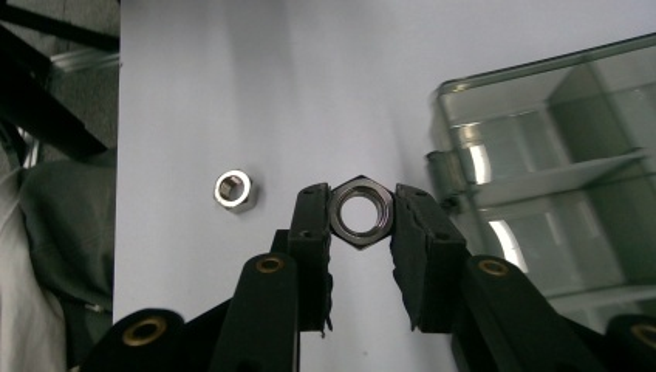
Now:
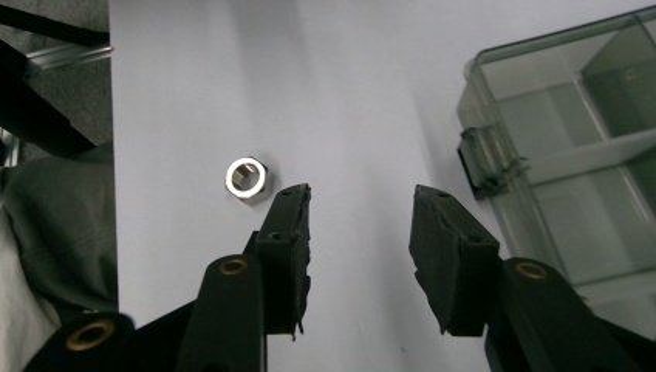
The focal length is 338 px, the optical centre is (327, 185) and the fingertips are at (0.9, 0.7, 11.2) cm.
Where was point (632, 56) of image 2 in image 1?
[584, 90]
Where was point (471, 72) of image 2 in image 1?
[437, 100]
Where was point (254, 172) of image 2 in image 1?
[239, 184]
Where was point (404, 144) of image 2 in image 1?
[380, 162]
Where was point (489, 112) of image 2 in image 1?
[453, 137]
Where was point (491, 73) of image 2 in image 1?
[454, 102]
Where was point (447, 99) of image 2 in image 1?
[422, 122]
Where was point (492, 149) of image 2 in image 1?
[451, 172]
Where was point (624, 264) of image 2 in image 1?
[575, 281]
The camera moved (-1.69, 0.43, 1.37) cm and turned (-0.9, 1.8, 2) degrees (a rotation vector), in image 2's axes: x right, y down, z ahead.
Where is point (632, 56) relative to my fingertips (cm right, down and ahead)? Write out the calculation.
In image 1: (584, 90)
Lens distortion: small
Without the rotation = (584, 90) rotated by (0.9, -1.8, -2) degrees = (565, 78)
Parallax in x = 565 - 632 = -67 px
Pixels from centre = 565 - 327 = 238 px
Depth = (focal length * move right - pixels from centre * move ahead) / parallax = (338 * (-1.69) - 238 * 1.37) / (-67) = (-571.22 - 326.06) / (-67) = -897.28 / (-67) = 13.4 cm
Right of the camera = (x - centre x) * depth / focal length = (632 - 327) * 13.4 / 338 = 12.1 cm
Down from the camera = (y - centre y) * depth / focal length = (56 - 185) * 13.4 / 338 = -5.1 cm
From the fingertips = (right, down, depth) - fingertips = (12.1, -5.1, 13.4) - (0.9, 0.7, 11.2) = (11.2, -5.8, 2.2) cm
Would closing now pinch that exact spot? no
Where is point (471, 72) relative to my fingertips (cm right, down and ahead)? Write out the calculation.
In image 1: (437, 100)
Lens distortion: small
Without the rotation = (437, 100) rotated by (0.9, -1.8, -2) degrees = (423, 92)
Parallax in x = 423 - 471 = -48 px
Pixels from centre = 423 - 327 = 96 px
Depth = (focal length * move right - pixels from centre * move ahead) / parallax = (338 * (-1.69) - 96 * 1.37) / (-48) = (-571.22 - 131.52) / (-48) = -702.74 / (-48) = 14.6 cm
Right of the camera = (x - centre x) * depth / focal length = (471 - 327) * 14.6 / 338 = 6.2 cm
Down from the camera = (y - centre y) * depth / focal length = (72 - 185) * 14.6 / 338 = -4.9 cm
From the fingertips = (right, down, depth) - fingertips = (6.2, -4.9, 14.6) - (0.9, 0.7, 11.2) = (5.3, -5.6, 3.4) cm
Would closing now pinch that exact spot? no
